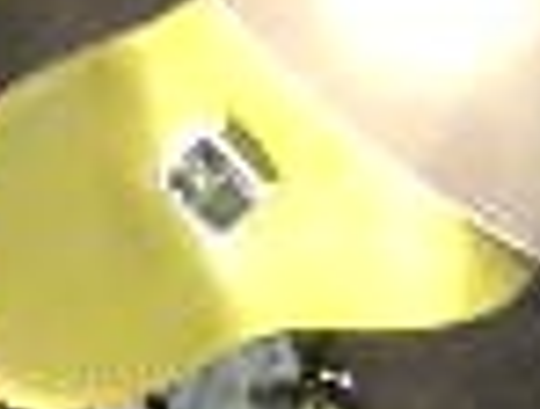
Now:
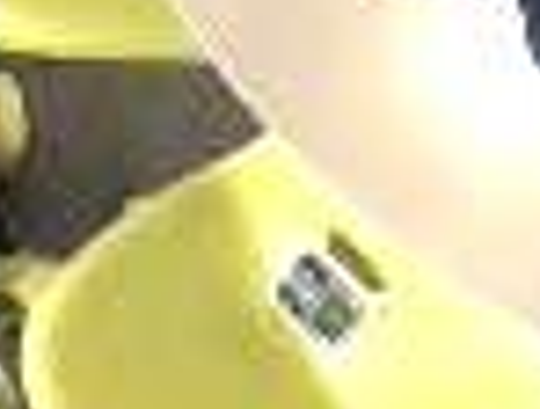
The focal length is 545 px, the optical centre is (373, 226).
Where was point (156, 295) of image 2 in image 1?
[44, 171]
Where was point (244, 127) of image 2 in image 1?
[148, 3]
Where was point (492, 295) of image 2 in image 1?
[406, 160]
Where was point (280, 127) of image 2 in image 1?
out of view
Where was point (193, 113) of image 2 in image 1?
out of view
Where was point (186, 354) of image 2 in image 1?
[72, 234]
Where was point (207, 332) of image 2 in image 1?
[95, 212]
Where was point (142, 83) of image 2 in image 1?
out of view
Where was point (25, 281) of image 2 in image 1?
out of view
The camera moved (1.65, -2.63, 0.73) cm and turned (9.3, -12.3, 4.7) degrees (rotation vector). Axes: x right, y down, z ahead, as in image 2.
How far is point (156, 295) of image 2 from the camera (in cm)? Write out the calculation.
Same point in image 1: (44, 171)
Lens distortion: too large to triangulate
Depth by eye: about 72.1 cm
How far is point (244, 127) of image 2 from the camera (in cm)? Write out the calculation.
Same point in image 1: (148, 3)
Lens distortion: too large to triangulate
Depth by eye: about 145.0 cm
